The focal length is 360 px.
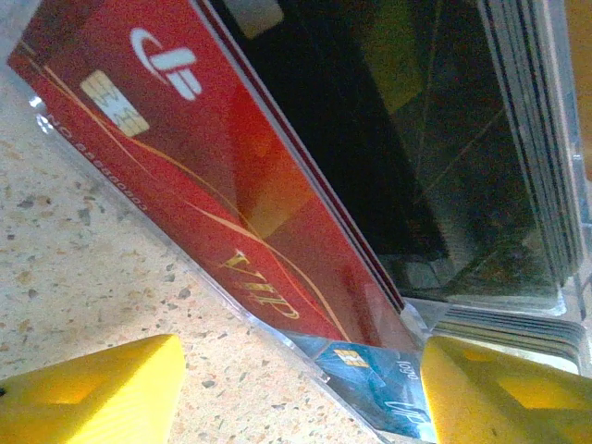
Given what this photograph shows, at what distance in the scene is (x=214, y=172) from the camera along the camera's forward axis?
70 mm

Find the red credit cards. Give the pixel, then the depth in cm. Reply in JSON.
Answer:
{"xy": [185, 157], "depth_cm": 6.9}

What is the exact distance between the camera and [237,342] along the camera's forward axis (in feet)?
0.404

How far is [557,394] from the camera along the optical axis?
0.213 ft

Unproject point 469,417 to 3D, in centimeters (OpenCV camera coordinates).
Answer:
(3.3, 3.7, 6.8)

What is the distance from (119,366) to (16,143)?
0.055m

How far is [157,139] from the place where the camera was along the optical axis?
2.66 inches

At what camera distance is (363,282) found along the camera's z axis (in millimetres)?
81

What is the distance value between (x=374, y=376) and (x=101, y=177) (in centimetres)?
10.1

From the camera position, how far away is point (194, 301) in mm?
112

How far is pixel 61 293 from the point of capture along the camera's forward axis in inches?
3.61

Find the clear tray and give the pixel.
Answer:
[39, 116]

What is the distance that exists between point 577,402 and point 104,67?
9.7 centimetres

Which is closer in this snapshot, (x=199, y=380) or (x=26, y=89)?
(x=26, y=89)

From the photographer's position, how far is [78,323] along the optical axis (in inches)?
3.76

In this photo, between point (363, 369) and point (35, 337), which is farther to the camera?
point (363, 369)

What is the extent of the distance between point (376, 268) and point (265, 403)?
0.089 m

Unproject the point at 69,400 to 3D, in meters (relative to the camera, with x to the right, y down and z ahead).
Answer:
(-0.045, 0.036, 0.072)

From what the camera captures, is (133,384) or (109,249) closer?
(133,384)
